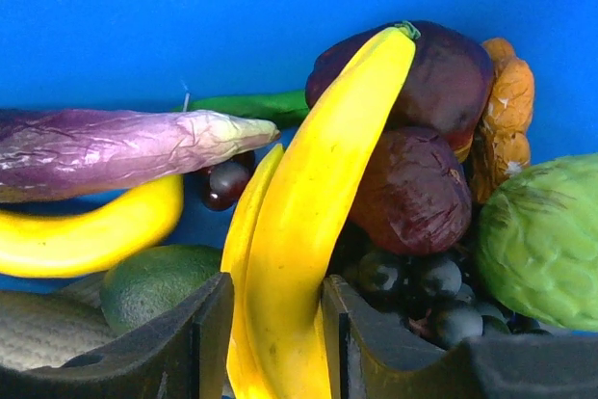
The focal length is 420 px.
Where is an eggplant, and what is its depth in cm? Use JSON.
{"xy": [3, 154], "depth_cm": 18.0}
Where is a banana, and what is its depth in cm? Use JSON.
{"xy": [16, 245], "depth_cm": 19.7}
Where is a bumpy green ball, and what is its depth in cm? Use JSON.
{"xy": [584, 257], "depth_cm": 14.2}
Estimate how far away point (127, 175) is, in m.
0.190
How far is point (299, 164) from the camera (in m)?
0.133
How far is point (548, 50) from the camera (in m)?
0.197
